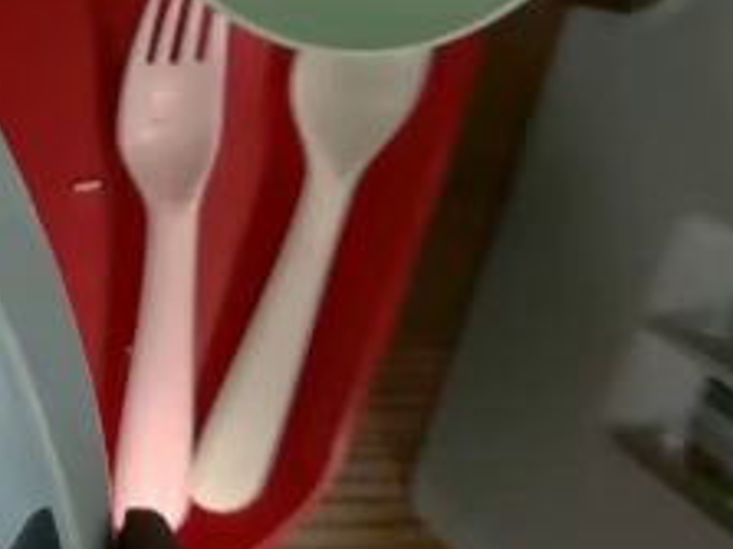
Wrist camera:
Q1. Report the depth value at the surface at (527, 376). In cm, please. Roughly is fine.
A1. 31 centimetres.

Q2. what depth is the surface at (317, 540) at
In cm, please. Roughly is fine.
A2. 34 centimetres.

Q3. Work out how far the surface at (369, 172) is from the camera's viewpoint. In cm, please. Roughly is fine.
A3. 28 centimetres.

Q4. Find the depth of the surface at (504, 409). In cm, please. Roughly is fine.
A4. 32 centimetres.

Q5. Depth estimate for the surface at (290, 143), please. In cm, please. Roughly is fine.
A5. 27 centimetres.

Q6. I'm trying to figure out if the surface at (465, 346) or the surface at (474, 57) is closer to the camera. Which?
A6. The surface at (474, 57).

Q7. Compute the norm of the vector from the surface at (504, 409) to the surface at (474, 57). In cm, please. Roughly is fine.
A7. 10 centimetres.

